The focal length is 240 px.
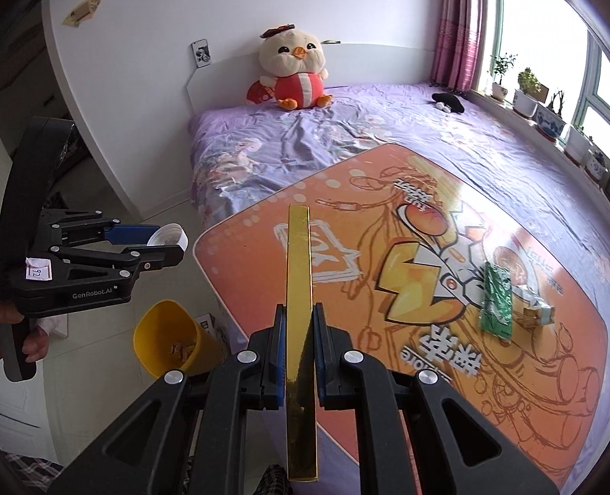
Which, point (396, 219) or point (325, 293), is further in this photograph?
point (396, 219)

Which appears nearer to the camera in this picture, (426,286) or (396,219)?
(426,286)

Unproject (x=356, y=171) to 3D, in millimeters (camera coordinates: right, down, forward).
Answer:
(75, -110, 331)

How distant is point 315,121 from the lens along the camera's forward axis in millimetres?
959

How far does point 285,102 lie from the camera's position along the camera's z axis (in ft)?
3.142

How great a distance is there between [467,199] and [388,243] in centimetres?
17.6

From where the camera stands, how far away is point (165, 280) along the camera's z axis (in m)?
1.096

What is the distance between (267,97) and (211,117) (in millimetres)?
384

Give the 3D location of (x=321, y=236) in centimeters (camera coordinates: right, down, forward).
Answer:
(1.7, -1.2, 25.3)

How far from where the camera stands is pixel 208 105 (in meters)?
1.057

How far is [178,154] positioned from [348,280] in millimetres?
1388

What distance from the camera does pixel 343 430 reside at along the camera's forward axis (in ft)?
0.451

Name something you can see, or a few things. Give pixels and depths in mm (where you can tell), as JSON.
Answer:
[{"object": "long gold box", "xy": [300, 290], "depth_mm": 118}, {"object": "green wrapper", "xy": [497, 302], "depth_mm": 184}, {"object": "yellow bin", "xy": [173, 341], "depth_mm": 698}, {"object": "crumpled cigarette pack", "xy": [536, 306]}, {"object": "lid", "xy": [169, 236], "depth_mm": 202}, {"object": "orange table", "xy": [366, 427], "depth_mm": 45}]

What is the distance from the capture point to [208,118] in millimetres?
955

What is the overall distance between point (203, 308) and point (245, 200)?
0.608m

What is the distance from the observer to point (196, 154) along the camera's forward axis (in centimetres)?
87.1

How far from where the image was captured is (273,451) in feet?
2.054
